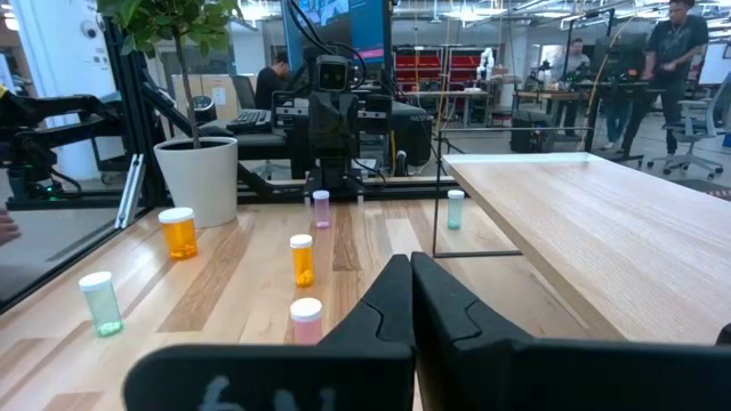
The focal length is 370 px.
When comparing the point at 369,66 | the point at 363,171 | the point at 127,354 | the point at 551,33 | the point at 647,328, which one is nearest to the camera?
the point at 647,328

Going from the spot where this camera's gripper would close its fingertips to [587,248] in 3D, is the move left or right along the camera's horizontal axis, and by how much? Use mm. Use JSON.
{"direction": "right", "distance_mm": 120}

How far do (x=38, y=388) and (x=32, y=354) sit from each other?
2.26 inches

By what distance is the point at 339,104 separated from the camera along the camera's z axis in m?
0.550

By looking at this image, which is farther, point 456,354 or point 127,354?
point 127,354

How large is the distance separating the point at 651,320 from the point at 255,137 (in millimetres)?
1122

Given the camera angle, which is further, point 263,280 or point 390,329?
point 263,280

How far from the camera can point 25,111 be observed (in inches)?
26.49

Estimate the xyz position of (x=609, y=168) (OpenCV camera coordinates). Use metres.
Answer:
(0.264, -0.044, 0.406)

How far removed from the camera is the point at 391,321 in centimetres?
6.6

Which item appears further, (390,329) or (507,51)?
(507,51)

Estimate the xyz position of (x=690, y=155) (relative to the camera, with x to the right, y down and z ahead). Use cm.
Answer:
(345.6, -56.3, 396.1)

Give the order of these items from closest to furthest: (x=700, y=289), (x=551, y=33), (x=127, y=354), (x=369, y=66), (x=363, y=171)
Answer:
1. (x=700, y=289)
2. (x=127, y=354)
3. (x=363, y=171)
4. (x=369, y=66)
5. (x=551, y=33)

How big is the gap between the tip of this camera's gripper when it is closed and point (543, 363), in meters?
0.073

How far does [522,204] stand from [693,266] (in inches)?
4.61

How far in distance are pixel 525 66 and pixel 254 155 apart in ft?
13.919

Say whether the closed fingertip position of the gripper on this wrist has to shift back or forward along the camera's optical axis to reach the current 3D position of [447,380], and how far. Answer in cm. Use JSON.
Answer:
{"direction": "back", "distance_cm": 4.3}

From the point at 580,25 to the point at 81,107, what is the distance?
491.0 centimetres

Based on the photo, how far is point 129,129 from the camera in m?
0.679

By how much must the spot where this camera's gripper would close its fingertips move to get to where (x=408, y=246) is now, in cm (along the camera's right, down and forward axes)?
(4.7, 3.9, 45.4)

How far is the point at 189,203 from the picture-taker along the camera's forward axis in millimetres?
616

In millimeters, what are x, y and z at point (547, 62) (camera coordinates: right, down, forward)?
(2072, -1703, 4300)

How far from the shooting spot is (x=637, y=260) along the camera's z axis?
20.3 cm

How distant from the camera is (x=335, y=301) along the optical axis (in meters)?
0.425

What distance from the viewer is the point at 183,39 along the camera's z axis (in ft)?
1.999

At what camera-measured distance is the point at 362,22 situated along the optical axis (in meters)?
1.022

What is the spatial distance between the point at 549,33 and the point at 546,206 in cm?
487.3
